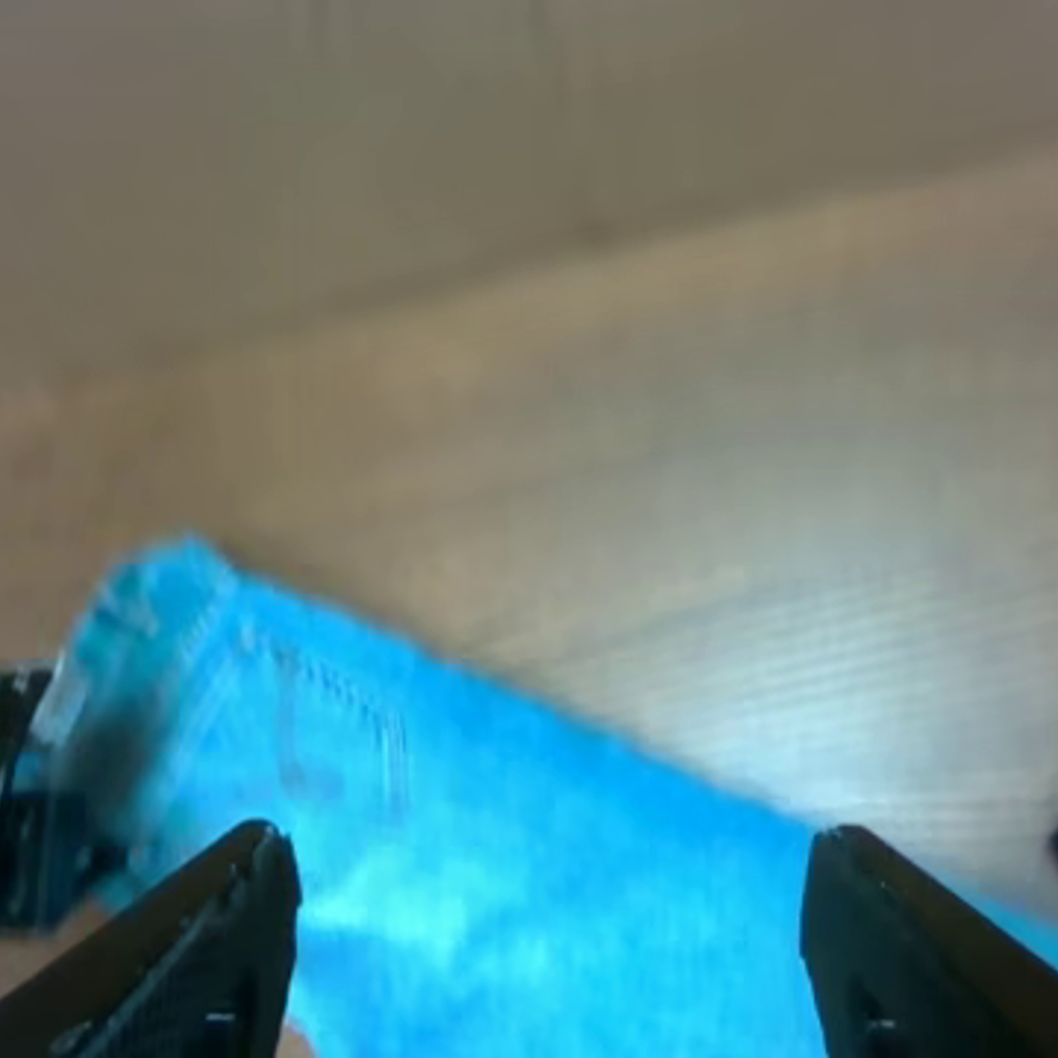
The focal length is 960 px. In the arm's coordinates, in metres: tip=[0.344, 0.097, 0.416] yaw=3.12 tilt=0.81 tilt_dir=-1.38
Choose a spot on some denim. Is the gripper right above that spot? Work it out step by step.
Denim: at (551, 906)
Going straight down, the gripper lands at: (737, 879)
Error right in the image ~ -0.098 m
Error up in the image ~ -0.014 m
Image right, in the arm's axes = (cos(yaw), sin(yaw)) = (cos(3.12), sin(3.12)) = (-1.000, 0.022)
Image up, in the arm's axes = (-sin(yaw), cos(yaw)) = (-0.022, -1.000)
Move = error right * image right + error up * image up = -0.098 * (-1.000, 0.022) + (-0.014) * (-0.022, -1.000) = (0.098, 0.012) m
Goal = tip + move = (0.344, 0.097) + (0.098, 0.012) = (0.442, 0.109) m
Length of the move = sqrt(0.098**2 + 0.012**2) = 0.099 m
Lined up (within 0.02 m)? 0.099 >= 0.02, so no
